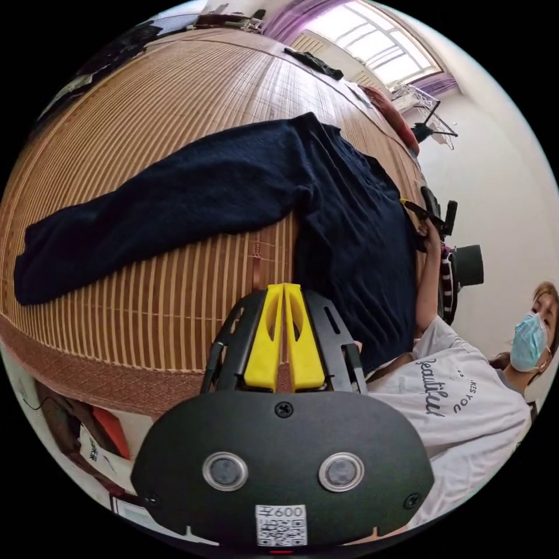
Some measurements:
Measured from the camera, point (x=373, y=235) is 371 millimeters away.
Taking depth into account, point (x=139, y=340) and point (x=399, y=311) are 606 millimeters apart.
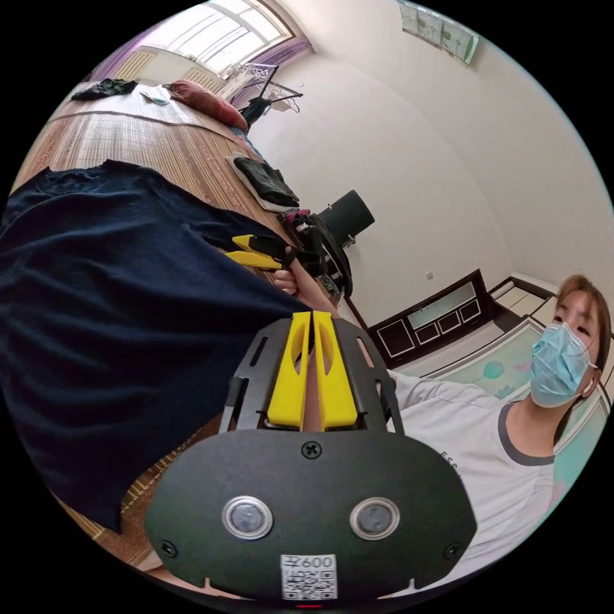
Measured from the camera, point (x=464, y=276) is 2507 millimeters away.
Taking depth into account, point (x=387, y=217) and point (x=183, y=194) are 3096 millimeters apart.
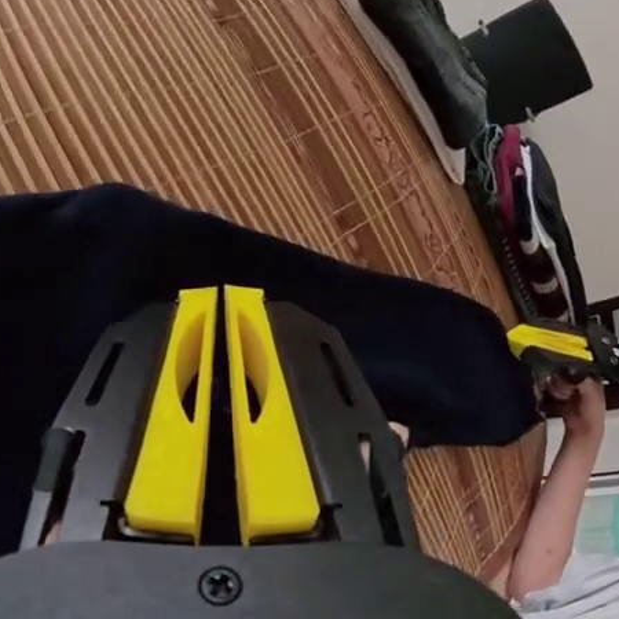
Measured from the camera, point (x=270, y=142) is 313 millimeters away.
Taking depth into account, point (x=55, y=120) and point (x=183, y=182) are 91 millimeters apart.
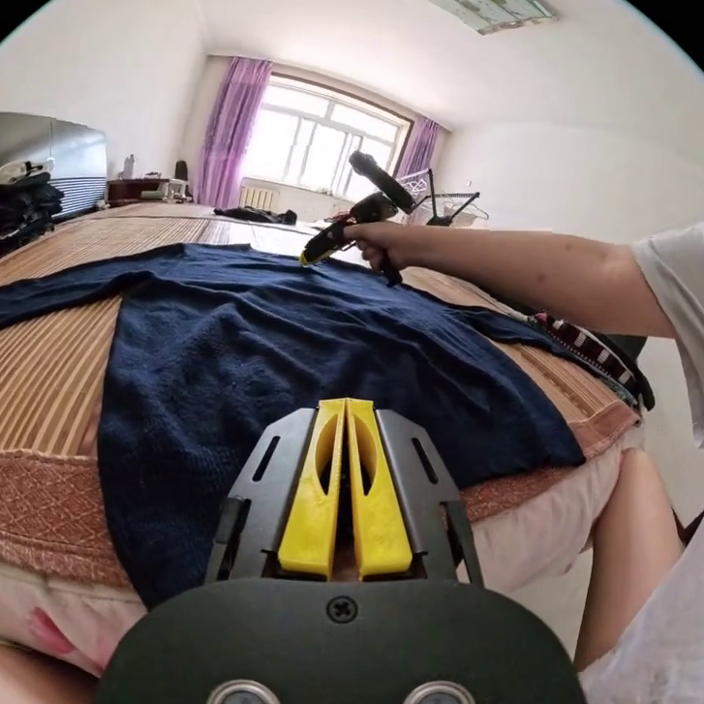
Measured from the camera, point (x=535, y=544) is 191 millimeters away.
Taking depth into account, point (x=264, y=509) and point (x=403, y=607) are 46 millimeters apart.
